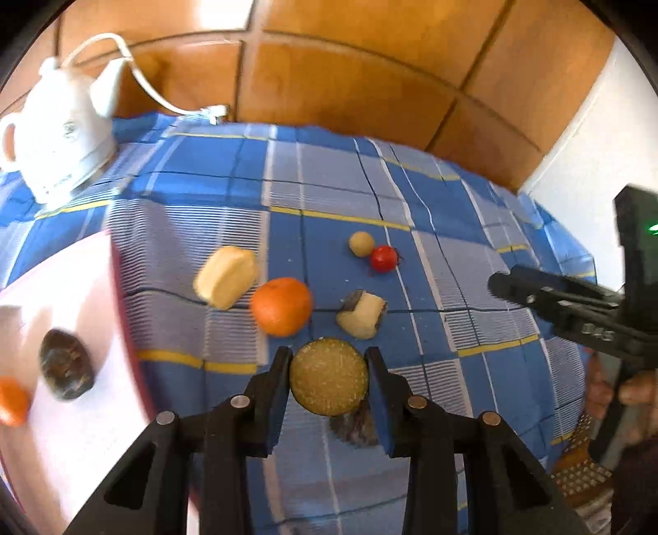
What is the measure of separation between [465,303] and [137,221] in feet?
1.139

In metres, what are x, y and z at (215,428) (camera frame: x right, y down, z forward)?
(-0.032, 0.041, 0.060)

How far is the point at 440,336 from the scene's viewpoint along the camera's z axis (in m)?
0.220

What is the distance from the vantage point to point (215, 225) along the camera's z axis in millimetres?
213

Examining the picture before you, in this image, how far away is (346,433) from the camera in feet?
0.450

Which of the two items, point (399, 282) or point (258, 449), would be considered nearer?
point (258, 449)

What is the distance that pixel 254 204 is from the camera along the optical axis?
0.239m

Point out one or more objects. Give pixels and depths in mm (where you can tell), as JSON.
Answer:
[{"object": "pale yellow fruit", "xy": [225, 282], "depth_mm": 168}, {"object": "small orange", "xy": [12, 401]}, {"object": "small tan ball", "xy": [361, 244], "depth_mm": 234}, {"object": "red tomato", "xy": [383, 258], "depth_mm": 229}, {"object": "white electric kettle", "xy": [58, 136]}, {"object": "dark fruit", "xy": [356, 426], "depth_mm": 136}]

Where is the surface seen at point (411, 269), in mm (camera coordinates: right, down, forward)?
(88, -19, 255)

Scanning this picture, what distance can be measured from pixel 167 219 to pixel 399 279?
233mm

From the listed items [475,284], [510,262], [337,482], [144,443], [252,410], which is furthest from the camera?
[510,262]

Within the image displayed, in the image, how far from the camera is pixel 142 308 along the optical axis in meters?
0.144

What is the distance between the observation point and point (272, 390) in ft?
0.271

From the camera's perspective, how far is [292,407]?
0.509 feet

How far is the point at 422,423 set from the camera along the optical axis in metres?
0.064

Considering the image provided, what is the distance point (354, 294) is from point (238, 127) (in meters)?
0.323

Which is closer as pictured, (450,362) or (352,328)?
(352,328)

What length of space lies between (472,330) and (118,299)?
317 mm
